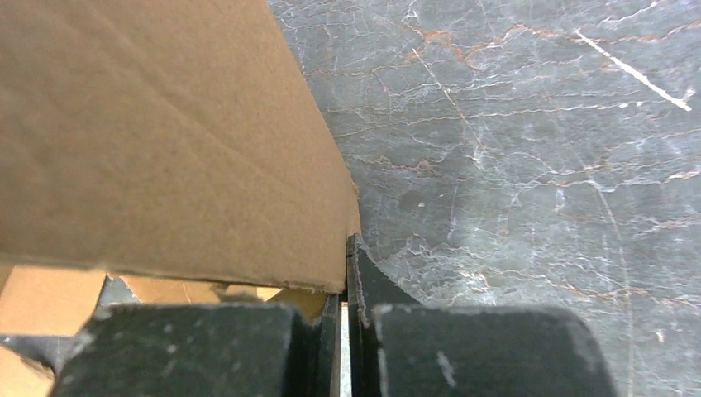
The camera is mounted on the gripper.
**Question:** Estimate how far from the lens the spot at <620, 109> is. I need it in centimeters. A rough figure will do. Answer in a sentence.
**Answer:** It's about 18 centimeters away.

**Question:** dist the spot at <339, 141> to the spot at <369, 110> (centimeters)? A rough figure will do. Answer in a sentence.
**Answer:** I'd say 3 centimeters.

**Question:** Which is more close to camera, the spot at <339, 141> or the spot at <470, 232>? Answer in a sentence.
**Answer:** That's the spot at <470, 232>.

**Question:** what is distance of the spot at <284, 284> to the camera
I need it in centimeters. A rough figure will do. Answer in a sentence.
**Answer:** It's about 8 centimeters away.

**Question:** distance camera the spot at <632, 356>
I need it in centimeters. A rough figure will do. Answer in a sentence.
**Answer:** Its depth is about 16 centimeters.

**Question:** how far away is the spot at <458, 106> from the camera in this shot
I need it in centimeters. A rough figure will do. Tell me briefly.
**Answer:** 20 centimeters, roughly.

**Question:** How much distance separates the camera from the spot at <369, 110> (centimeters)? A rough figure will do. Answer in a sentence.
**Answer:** I'd say 22 centimeters.

